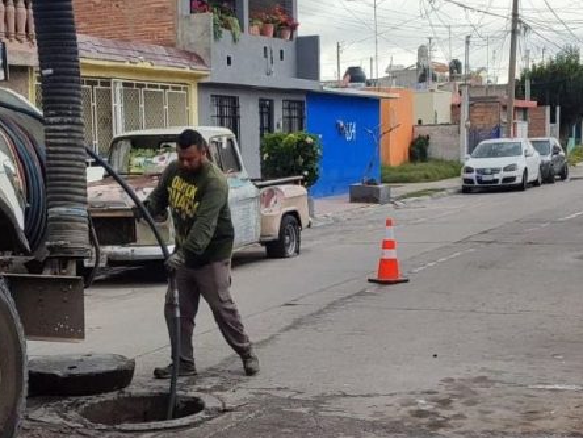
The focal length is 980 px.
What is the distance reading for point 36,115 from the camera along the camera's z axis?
20.7 ft

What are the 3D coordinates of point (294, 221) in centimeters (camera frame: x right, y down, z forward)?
(5, 4, 1487)

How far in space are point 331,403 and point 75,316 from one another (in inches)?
73.3

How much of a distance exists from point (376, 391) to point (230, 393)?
3.28 ft

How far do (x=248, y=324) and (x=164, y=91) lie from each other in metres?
12.4

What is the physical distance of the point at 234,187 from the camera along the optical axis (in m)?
12.8

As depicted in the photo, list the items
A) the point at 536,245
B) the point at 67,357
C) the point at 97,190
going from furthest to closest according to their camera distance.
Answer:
the point at 536,245
the point at 97,190
the point at 67,357

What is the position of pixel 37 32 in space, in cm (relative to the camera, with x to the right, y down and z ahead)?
(-154, -113, 591)

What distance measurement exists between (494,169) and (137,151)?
17590 millimetres

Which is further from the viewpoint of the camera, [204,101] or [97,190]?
[204,101]

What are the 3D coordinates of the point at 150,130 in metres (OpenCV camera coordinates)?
(-1.88, -1.17, 13.00)

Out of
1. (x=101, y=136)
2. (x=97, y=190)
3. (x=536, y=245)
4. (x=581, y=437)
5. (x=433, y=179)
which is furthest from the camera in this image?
(x=433, y=179)

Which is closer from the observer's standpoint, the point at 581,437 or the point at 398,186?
the point at 581,437

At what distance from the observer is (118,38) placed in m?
23.0

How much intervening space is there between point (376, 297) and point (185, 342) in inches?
155

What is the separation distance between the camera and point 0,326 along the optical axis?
15.9 feet

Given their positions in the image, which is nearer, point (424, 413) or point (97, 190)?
point (424, 413)

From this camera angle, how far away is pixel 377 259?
14269 mm

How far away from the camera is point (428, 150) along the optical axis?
41.4 metres

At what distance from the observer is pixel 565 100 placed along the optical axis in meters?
59.2

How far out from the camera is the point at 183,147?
694 centimetres

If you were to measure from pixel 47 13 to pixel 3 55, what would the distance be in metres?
0.79

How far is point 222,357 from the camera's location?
7947 millimetres
